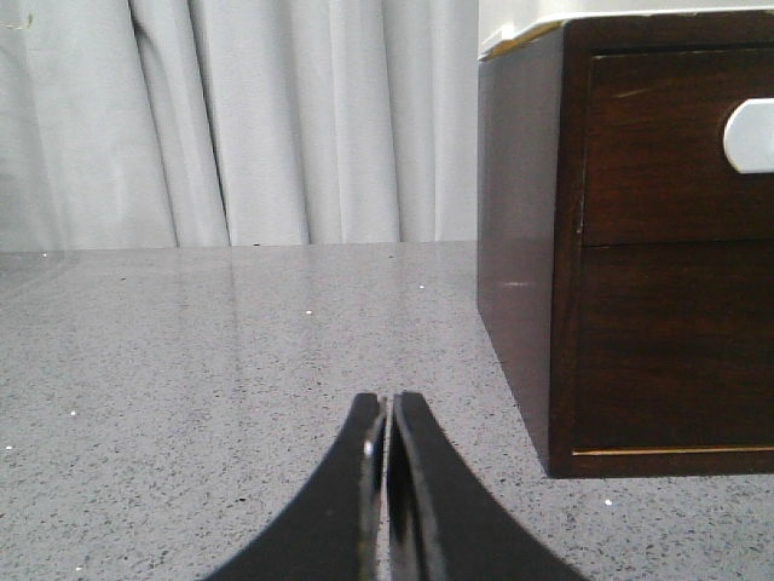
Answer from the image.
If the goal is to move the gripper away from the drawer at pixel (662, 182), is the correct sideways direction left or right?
left
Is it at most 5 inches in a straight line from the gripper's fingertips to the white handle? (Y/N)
N
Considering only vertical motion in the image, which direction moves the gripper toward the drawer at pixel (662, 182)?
up
